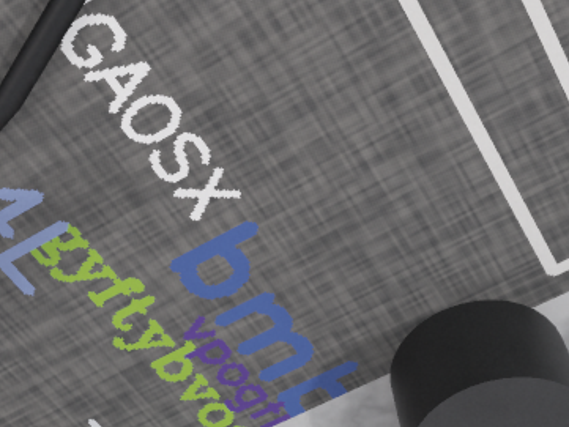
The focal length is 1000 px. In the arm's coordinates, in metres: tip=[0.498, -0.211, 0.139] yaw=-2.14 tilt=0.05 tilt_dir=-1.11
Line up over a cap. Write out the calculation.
Cap: at (492, 408)
Going straight down, the gripper lands at: (268, 29)
Error right in the picture ≈ 0.054 m
Error up in the picture ≈ -0.084 m
Picture right, in the arm's axes = (cos(yaw), sin(yaw)) = (cos(-2.14), sin(-2.14)) = (-0.539, -0.842)
Picture up, in the arm's axes = (-sin(yaw), cos(yaw)) = (0.842, -0.539)
Move = error right × picture right + error up × picture up = 0.054 × (-0.539, -0.842) + (-0.084) × (0.842, -0.539) = (-0.100, 0.000) m
Target = tip + move = (0.498, -0.211) + (-0.100, 0.000) = (0.398, -0.211) m
Distance to move = √((-0.100)² + 0.000²) = 0.100 m
Lined up already (within 0.02 m)? 0.100 ≥ 0.02, so no
